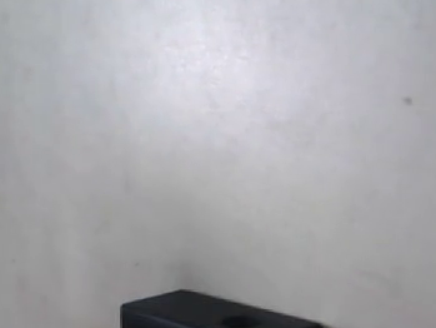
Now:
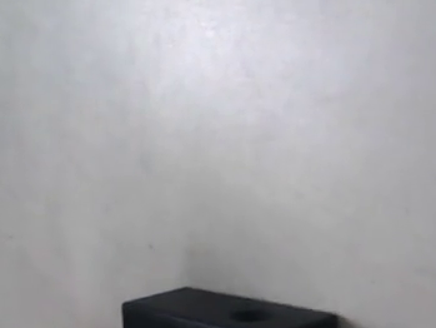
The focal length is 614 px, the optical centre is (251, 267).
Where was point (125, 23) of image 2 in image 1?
[107, 62]
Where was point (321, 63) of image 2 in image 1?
[273, 93]
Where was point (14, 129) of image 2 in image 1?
[13, 161]
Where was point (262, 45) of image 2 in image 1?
[224, 79]
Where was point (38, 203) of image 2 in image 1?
[36, 228]
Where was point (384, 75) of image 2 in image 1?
[325, 103]
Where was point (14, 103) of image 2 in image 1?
[12, 137]
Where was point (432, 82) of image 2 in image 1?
[364, 107]
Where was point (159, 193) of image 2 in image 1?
[141, 214]
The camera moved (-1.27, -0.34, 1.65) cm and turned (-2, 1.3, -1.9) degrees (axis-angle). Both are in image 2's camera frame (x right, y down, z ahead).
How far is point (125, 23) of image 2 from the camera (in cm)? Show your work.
In image 1: (107, 62)
Lens distortion: small
Without the rotation = (107, 62) rotated by (2, -1.3, 1.9) degrees = (98, 32)
Parallax in x = 98 - 125 = -27 px
Pixels from centre = 98 - 251 = -153 px
Depth = (focal length × move right - pixels from centre × move ahead) / parallax = (614 × (-1.27) - (-153) × 1.65) / (-27) = (-779.78 - (-252.45)) / (-27) = -527.33 / (-27) = 19.5 cm
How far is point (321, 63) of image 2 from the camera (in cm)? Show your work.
In image 1: (273, 93)
Lens distortion: small
Without the rotation = (273, 93) rotated by (2, -1.3, 1.9) degrees = (265, 70)
Parallax in x = 265 - 321 = -56 px
Pixels from centre = 265 - 251 = 14 px
Depth = (focal length × move right - pixels from centre × move ahead) / parallax = (614 × (-1.27) - 14 × 1.65) / (-56) = (-779.78 - 23.1) / (-56) = -802.88 / (-56) = 14.3 cm
